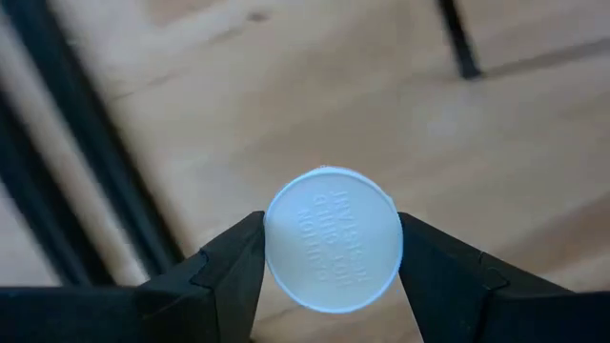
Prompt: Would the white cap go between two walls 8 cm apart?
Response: yes

